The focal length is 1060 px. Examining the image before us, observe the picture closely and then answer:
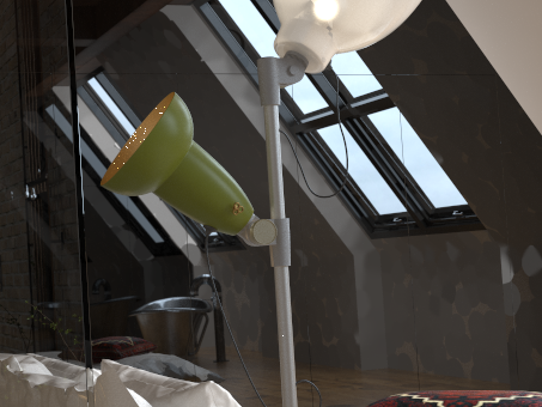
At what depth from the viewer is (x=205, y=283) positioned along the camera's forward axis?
18.0ft

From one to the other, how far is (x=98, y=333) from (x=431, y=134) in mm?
2238

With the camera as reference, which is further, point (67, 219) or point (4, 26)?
point (4, 26)

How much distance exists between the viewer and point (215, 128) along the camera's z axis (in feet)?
18.3

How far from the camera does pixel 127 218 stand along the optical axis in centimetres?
532

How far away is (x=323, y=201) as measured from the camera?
5.81m

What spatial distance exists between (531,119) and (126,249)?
2.62m

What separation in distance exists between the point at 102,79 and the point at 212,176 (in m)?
3.84

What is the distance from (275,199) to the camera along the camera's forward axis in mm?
1674

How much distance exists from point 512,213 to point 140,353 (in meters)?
2.40

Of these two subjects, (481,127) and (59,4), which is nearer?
(59,4)

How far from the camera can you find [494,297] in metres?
6.25

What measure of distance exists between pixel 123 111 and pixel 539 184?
2.57m

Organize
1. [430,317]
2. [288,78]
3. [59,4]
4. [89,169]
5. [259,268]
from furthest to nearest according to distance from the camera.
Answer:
[430,317]
[259,268]
[89,169]
[288,78]
[59,4]

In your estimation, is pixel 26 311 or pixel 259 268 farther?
pixel 259 268

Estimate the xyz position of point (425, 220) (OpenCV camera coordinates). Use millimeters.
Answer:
(855, 98, 6087)

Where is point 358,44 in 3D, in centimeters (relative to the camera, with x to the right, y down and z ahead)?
(14, -25, 174)

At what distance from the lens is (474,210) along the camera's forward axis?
6235 mm

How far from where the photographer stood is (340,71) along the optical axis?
592cm

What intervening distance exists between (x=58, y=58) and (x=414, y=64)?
4829 mm

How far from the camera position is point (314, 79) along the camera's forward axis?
584 cm

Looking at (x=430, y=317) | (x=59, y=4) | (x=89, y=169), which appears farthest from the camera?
(x=430, y=317)

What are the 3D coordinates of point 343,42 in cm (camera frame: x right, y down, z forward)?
(11, -25, 171)
